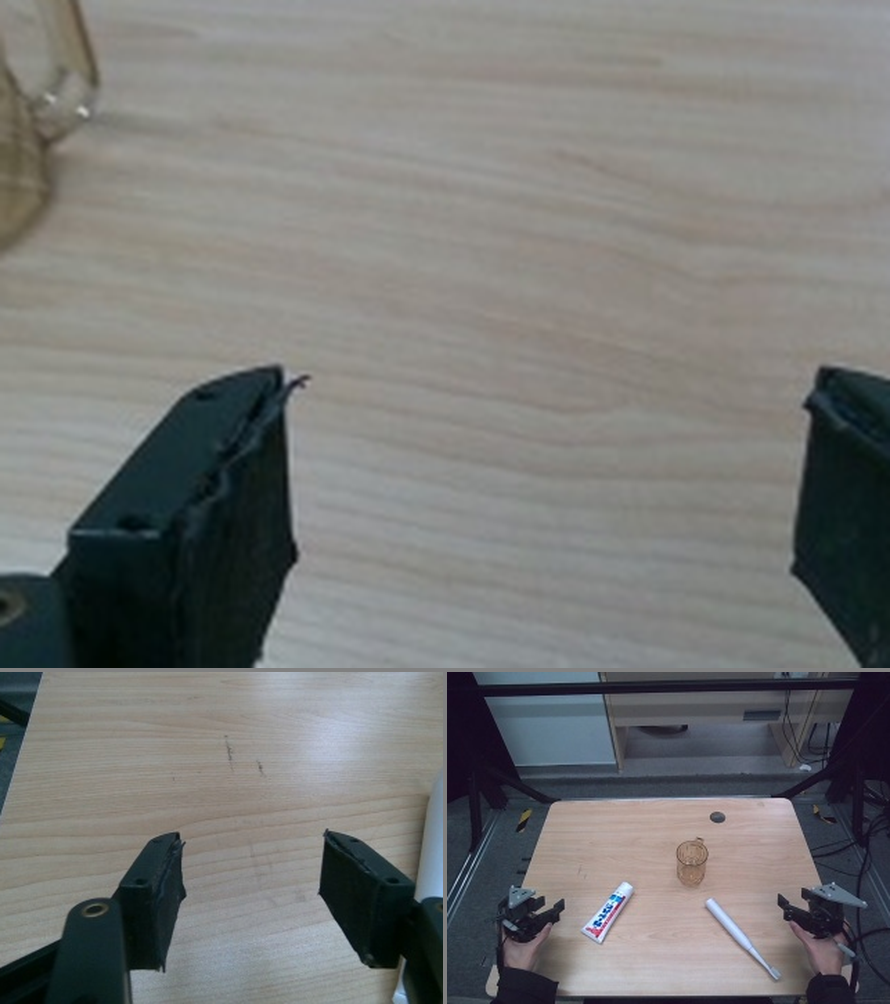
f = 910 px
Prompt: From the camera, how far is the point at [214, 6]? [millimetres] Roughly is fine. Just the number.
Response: 369

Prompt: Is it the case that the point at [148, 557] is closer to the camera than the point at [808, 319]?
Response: Yes.

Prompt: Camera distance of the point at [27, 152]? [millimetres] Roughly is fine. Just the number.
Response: 273

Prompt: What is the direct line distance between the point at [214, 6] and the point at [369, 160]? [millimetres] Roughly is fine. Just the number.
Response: 130

